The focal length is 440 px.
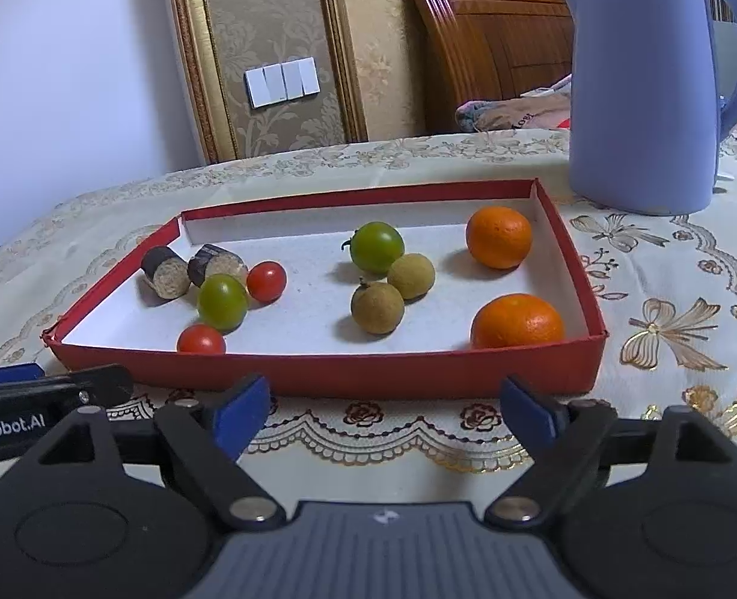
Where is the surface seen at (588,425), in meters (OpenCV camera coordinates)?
(0.044, 0.026, 0.080)

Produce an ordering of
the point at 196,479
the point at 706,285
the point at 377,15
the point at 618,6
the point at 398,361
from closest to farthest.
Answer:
1. the point at 196,479
2. the point at 398,361
3. the point at 706,285
4. the point at 618,6
5. the point at 377,15

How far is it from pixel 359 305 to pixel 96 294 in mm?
207

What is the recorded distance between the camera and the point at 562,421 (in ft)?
0.296

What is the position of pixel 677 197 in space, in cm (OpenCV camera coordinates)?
(26.3, -8.3, 30.9)

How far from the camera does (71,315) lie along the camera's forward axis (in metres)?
0.269

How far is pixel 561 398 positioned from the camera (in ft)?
0.622

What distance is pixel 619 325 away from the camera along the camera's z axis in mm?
221

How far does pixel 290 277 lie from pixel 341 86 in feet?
2.887

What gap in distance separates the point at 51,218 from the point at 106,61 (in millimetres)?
407

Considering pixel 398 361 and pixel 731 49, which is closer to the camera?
pixel 398 361

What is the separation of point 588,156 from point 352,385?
0.300 metres

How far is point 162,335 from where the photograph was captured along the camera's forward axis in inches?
11.23

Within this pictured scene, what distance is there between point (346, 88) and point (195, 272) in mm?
903

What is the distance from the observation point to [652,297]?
0.232 meters

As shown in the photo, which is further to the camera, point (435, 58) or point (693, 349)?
point (435, 58)

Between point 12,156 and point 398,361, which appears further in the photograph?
point 12,156

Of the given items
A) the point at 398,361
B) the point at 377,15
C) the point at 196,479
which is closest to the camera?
the point at 196,479

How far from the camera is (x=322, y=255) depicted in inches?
13.50

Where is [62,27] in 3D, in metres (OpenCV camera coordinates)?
(-0.703, -0.594, 0.691)

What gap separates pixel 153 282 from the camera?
12.05 inches

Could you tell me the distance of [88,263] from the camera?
1.416 ft

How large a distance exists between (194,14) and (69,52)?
312mm
